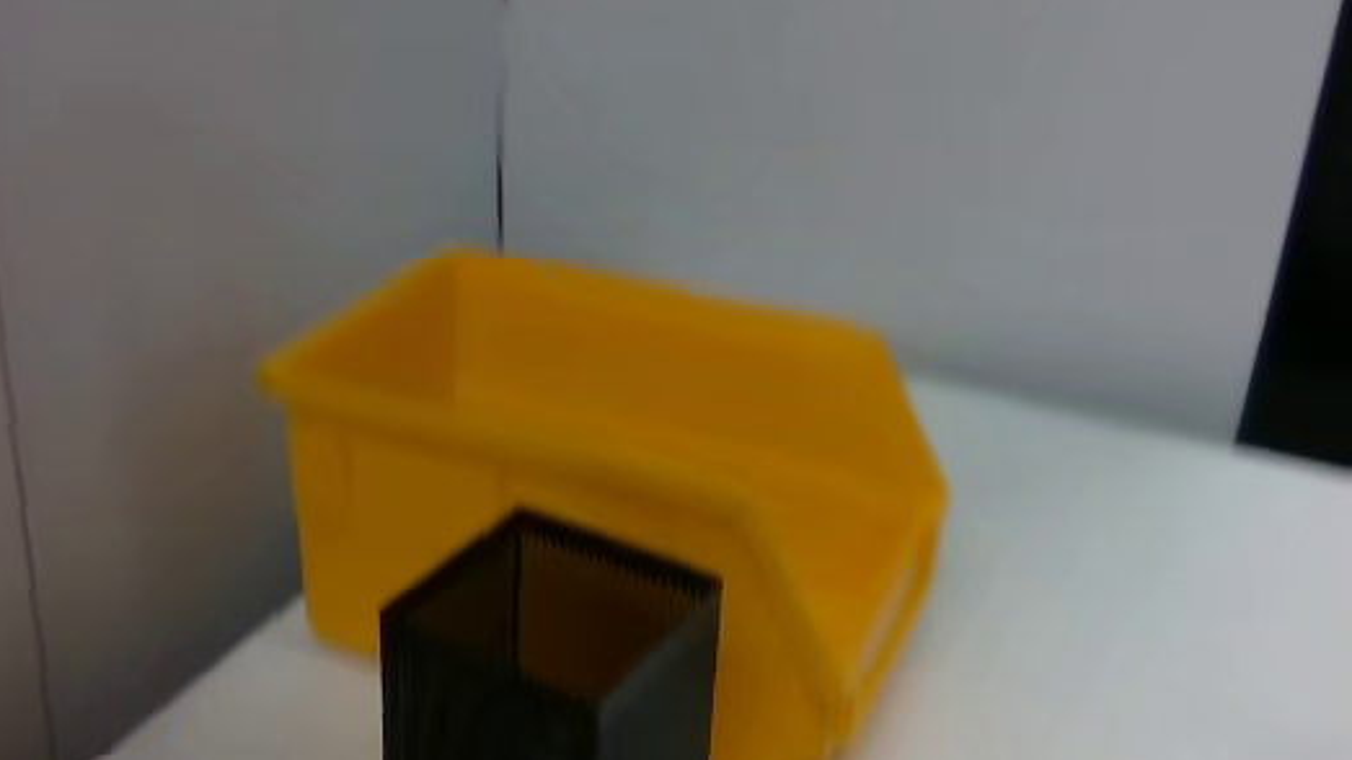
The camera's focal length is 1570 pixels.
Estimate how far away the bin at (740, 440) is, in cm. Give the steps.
Physical size ≈ 23.8 cm
Edges: (291, 444), (929, 577)
Size in pixels = √((929 - 291)² + (577 - 444)²) = 652 px
Depth = focal length · physical size / size in pixels = 1570 · 23.8 / 652 = 57.3 cm
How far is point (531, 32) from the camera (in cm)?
83.4
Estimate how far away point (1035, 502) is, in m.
0.705
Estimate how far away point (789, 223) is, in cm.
83.4
